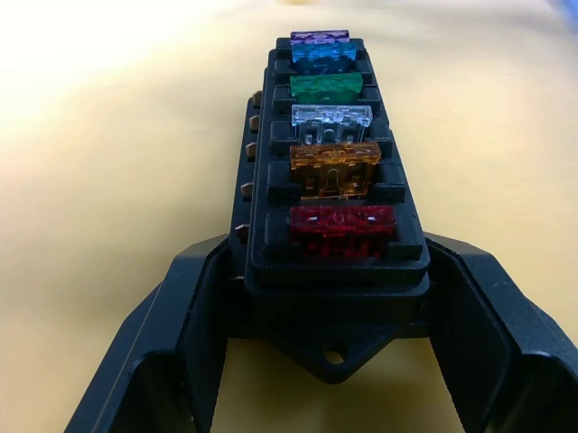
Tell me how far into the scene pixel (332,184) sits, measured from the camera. I'd estimate 9 cm.
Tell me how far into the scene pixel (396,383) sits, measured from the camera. I'd estimate 8 cm.
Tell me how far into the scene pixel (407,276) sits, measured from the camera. I'd estimate 7 cm.
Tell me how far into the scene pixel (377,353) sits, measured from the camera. I'd estimate 8 cm.
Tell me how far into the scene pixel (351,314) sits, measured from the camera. I'd estimate 8 cm.
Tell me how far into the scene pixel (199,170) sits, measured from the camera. I'd estimate 13 cm.
